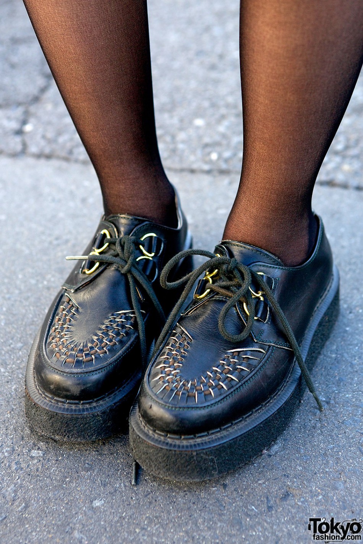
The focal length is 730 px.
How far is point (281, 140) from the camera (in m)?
0.554
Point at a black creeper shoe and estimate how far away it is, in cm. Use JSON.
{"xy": [232, 359], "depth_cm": 55.6}
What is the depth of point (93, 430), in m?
0.568
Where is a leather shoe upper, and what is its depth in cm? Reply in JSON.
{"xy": [222, 363], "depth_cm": 55.3}
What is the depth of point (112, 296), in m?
0.600
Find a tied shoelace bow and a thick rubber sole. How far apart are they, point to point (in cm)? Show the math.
Tied shoelace bow: pixel (234, 293), depth ≈ 57.3 cm
Thick rubber sole: pixel (238, 431), depth ≈ 54.4 cm
Difference across the image ≈ 10.2 cm
Depth difference = 57.3 - 54.4 = 2.9 cm
Total distance = sqrt(difference across the image^2 + depth difference^2) = sqrt(10.2^2 + 2.9^2) = 10.6 cm
